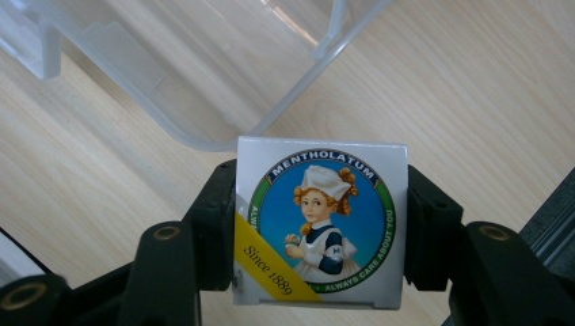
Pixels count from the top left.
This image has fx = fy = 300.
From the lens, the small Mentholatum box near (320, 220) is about 3.1 inches away.
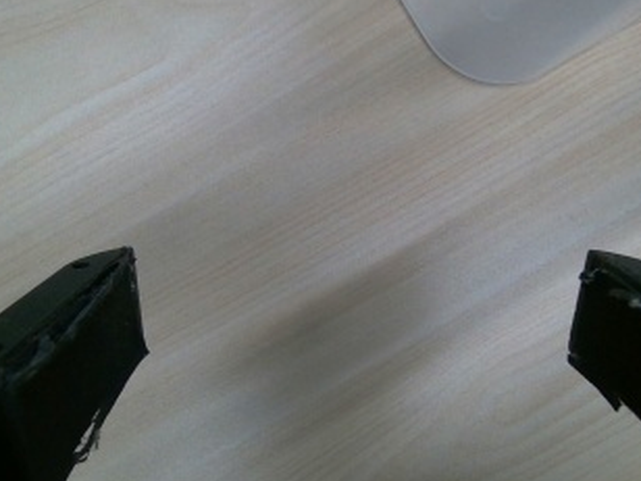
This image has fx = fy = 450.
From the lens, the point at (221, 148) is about 6.2 inches away.
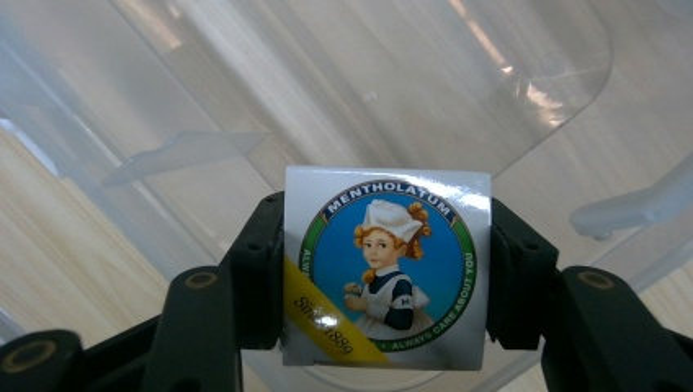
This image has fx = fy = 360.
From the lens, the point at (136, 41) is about 6.8 inches away.
